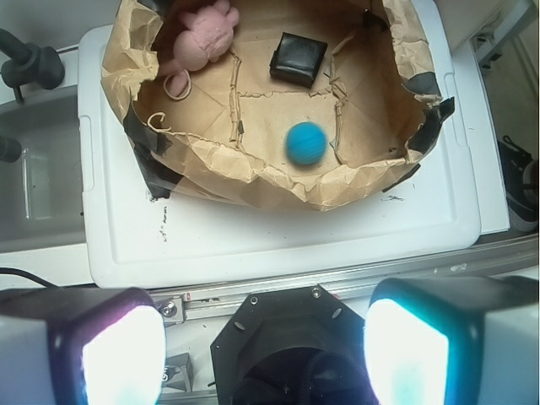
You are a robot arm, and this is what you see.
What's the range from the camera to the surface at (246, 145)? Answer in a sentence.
The depth is 29 centimetres.

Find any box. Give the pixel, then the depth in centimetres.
(297, 57), 28 centimetres

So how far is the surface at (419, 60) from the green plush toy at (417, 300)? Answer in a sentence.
This image doesn't seem to have a green plush toy in it.

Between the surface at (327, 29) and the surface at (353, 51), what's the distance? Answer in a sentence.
They're about 4 centimetres apart.

